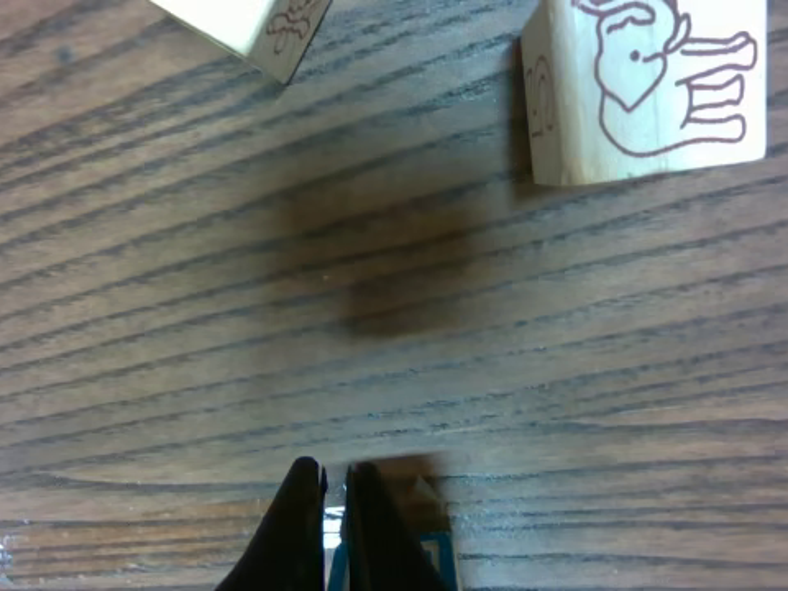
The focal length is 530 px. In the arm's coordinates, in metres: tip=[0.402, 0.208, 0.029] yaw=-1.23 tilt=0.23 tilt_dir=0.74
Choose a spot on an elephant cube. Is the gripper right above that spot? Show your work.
Elephant cube: pixel (645, 82)
Spot straight below the gripper: (363, 407)
Gap right in the image ≈ 0.044 m
Gap up in the image ≈ 0.068 m
Image right, in the arm's axes = (cos(yaw), sin(yaw)) = (cos(-1.23), sin(-1.23)) = (0.334, -0.942)
Image up, in the arm's axes = (-sin(yaw), cos(yaw)) = (0.942, 0.334)
Move = gap right × image right + gap up × image up = 0.044 × (0.334, -0.942) + 0.068 × (0.942, 0.334) = (0.079, -0.019) m
Goal = tip + move = (0.402, 0.208) + (0.079, -0.019) = (0.481, 0.189) m
Distance to move = √(0.079² + (-0.019)²) = 0.081 m
Lined up (within 0.02 m)? 0.081 ≥ 0.02, so no
